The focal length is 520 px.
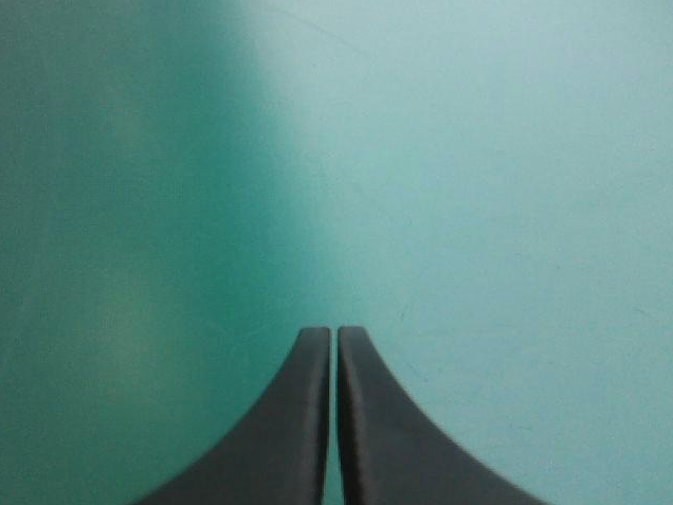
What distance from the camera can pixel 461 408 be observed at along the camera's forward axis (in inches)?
9.23

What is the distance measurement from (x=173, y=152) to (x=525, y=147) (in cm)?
22.6

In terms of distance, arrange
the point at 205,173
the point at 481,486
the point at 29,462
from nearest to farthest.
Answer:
the point at 481,486
the point at 29,462
the point at 205,173

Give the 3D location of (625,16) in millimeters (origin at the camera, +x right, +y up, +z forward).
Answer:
(206, 169, 371)

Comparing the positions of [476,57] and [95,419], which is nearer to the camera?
[95,419]

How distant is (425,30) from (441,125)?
0.343 feet

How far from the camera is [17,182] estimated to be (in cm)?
34.7

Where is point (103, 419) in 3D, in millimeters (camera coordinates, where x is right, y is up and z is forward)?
(-109, -78, 249)

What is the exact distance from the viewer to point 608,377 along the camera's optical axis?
0.235 meters

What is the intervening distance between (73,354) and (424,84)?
272 mm

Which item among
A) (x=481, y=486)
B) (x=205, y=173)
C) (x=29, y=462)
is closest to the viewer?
(x=481, y=486)

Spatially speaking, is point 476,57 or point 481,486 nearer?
point 481,486

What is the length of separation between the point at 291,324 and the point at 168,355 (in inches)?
2.46

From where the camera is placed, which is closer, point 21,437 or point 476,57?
point 21,437

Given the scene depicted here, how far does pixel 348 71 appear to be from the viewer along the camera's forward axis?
37.5cm

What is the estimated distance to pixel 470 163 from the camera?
313mm

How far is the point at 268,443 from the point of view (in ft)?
0.242

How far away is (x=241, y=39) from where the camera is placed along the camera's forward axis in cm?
41.3

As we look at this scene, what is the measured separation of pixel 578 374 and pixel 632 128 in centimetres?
16.4

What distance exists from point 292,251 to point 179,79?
19.0cm

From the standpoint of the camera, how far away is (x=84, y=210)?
32.7 centimetres

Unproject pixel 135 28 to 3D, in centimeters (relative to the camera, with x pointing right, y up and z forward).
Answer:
(-17.0, 19.1, 43.8)

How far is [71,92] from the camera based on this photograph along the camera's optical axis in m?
0.397
